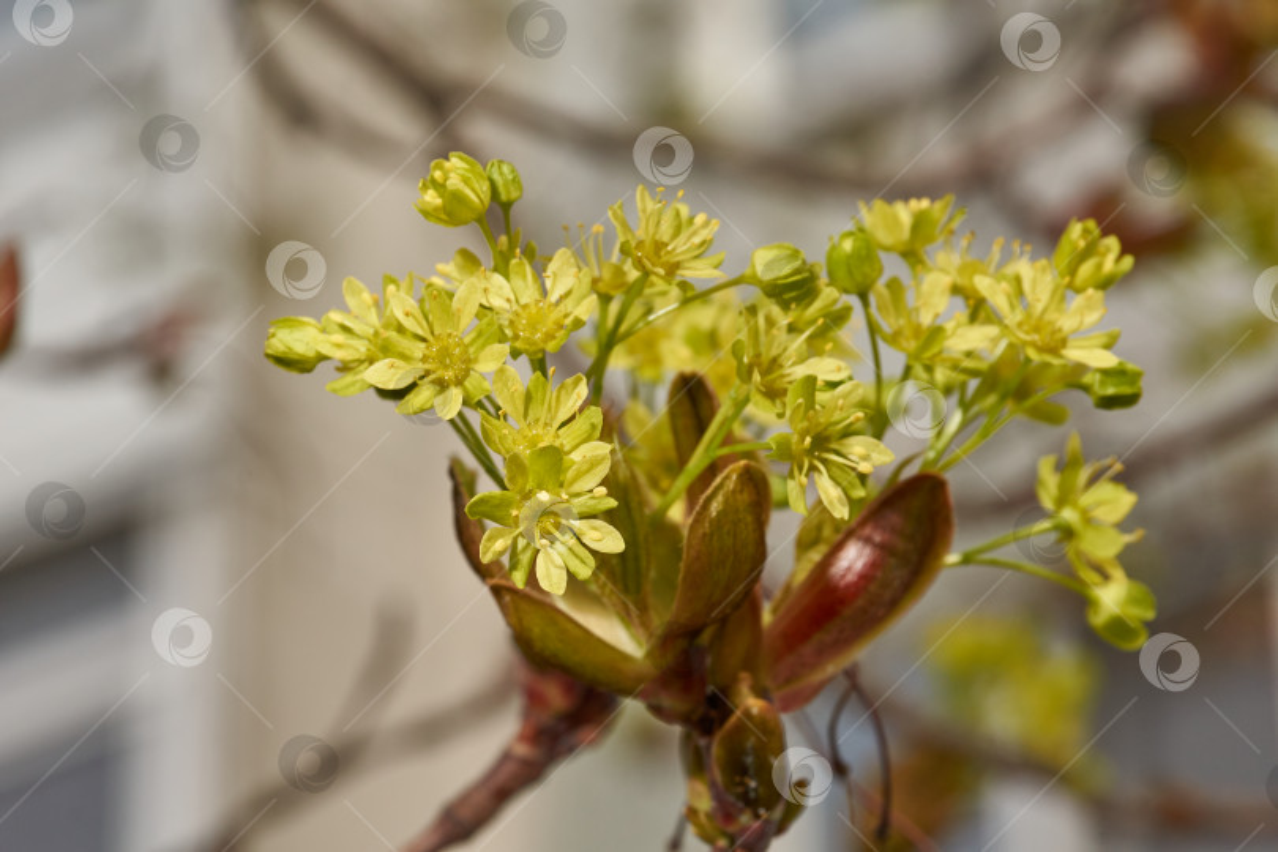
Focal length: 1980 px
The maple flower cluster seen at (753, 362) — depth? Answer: 13.1cm
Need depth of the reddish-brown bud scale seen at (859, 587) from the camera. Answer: 13.5cm
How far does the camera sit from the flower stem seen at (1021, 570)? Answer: 14.9cm
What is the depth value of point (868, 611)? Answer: 13.5cm
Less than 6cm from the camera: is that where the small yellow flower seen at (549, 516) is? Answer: no
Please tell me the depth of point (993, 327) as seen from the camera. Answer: 13.5cm
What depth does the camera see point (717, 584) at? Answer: 12.7cm
